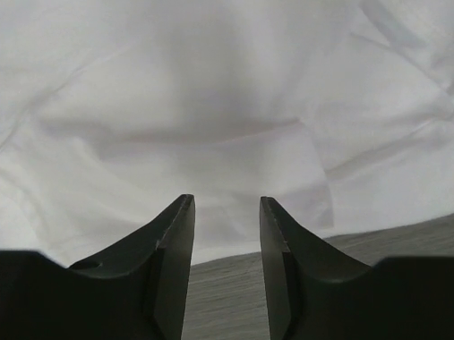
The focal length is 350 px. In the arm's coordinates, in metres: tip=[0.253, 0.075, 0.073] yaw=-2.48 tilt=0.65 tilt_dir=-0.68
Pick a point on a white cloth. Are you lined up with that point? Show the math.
White cloth: at (332, 83)
Spot straight below the gripper: (243, 173)
Offset right in the image: about 0.047 m
Offset up in the image: about 0.050 m
Image right, in the arm's axes = (cos(yaw), sin(yaw)) = (cos(-2.48), sin(-2.48)) = (-0.789, -0.614)
Image up, in the arm's axes = (-sin(yaw), cos(yaw)) = (0.614, -0.789)
Move = offset right * image right + offset up * image up = 0.047 * (-0.789, -0.614) + 0.050 * (0.614, -0.789) = (-0.006, -0.068) m
New position = tip + move = (0.253, 0.075) + (-0.006, -0.068) = (0.247, 0.007) m
Length of the move = sqrt((-0.006)^2 + (-0.068)^2) = 0.068 m
Lined up (within 0.02 m)? 0.068 >= 0.02, so no
